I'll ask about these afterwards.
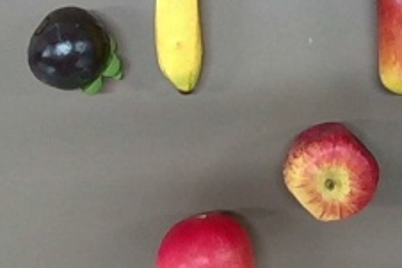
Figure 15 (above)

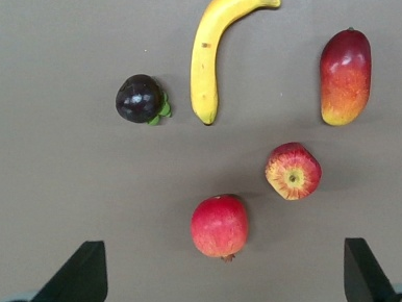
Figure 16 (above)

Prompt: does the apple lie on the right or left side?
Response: right

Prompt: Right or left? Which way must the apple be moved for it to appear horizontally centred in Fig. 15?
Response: left

